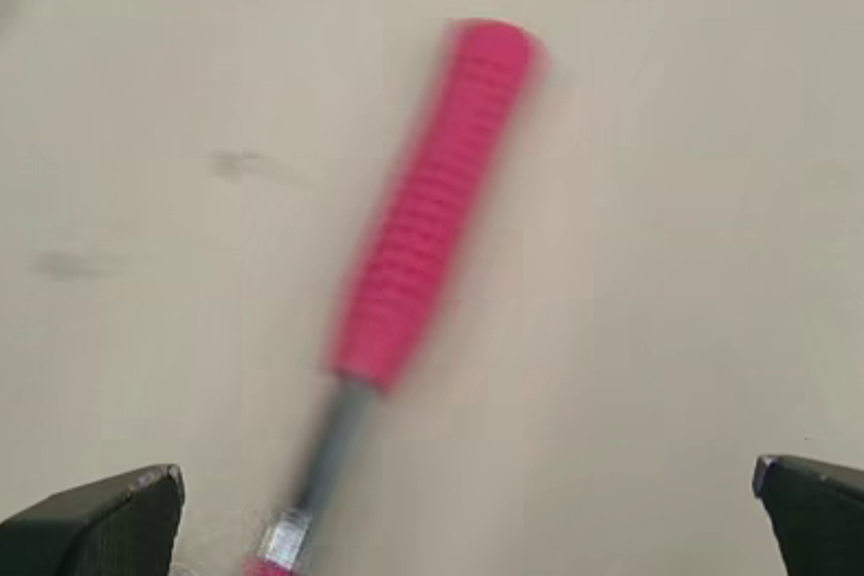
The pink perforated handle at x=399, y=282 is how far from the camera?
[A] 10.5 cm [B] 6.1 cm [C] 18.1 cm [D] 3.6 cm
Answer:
[C]
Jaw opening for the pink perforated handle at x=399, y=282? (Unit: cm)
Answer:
1.8 cm
